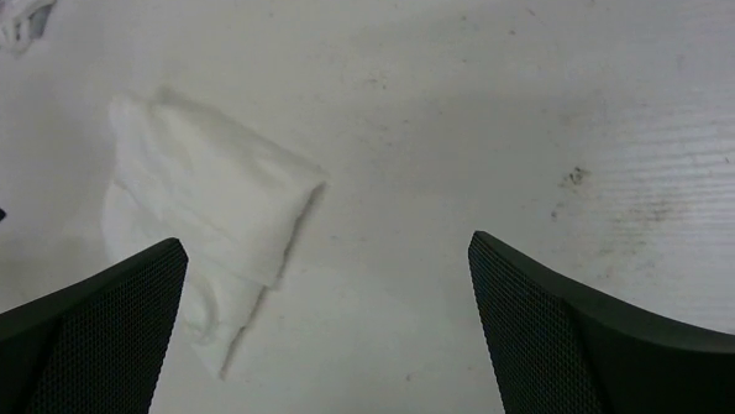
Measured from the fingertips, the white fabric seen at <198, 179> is one hundred fifty-five millimetres away.
